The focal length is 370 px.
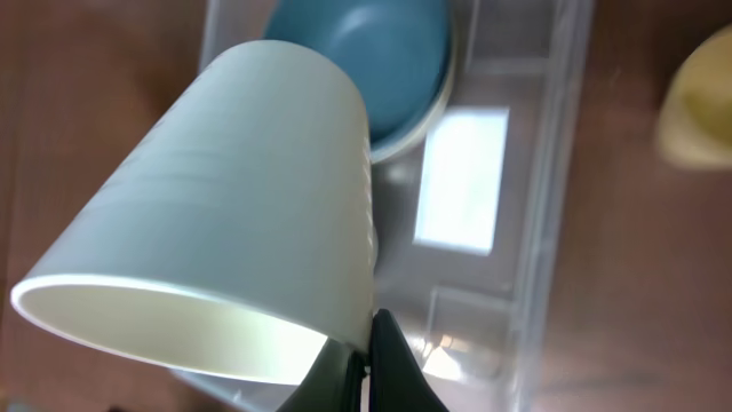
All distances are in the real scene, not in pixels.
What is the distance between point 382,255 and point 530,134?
0.565ft

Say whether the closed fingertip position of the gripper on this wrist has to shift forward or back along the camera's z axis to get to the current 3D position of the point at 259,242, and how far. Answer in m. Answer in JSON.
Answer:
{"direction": "back", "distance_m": 0.021}

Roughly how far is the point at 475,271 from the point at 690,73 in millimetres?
198

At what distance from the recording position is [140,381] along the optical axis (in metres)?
0.52

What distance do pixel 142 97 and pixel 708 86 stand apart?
62.3 centimetres

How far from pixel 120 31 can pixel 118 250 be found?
2.179ft

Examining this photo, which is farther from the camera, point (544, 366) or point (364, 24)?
point (364, 24)

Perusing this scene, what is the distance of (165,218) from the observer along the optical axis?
0.07 meters

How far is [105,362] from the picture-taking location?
557 millimetres

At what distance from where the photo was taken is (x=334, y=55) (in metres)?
0.35

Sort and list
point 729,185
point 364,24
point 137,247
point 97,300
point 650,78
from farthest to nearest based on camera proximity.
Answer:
point 364,24, point 650,78, point 729,185, point 97,300, point 137,247

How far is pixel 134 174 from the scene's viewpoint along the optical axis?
0.08m

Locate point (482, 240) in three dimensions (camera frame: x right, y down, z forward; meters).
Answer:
(0.104, 0.032, 0.323)

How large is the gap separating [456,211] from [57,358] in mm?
704

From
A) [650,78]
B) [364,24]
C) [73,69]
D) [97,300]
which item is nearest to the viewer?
[97,300]

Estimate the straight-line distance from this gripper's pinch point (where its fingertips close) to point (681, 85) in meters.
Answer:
0.23

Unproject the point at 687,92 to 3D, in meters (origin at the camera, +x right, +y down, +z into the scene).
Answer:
(0.182, -0.063, 0.206)

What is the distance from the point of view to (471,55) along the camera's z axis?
13.10 inches

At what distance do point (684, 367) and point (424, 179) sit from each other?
0.777 ft

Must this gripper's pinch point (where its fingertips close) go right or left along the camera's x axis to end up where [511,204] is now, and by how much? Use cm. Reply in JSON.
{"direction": "right", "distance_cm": 12.7}

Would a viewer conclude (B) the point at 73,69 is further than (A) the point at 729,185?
Yes

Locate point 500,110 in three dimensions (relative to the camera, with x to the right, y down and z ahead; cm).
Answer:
(11.9, -8.1, 31.9)

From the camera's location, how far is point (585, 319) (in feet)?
0.95

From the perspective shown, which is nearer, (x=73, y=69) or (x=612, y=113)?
(x=612, y=113)

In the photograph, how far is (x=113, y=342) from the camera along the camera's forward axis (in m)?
0.11

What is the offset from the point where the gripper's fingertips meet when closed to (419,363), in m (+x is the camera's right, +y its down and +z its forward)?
(0.053, 0.113, 0.250)

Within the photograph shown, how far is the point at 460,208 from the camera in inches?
13.09
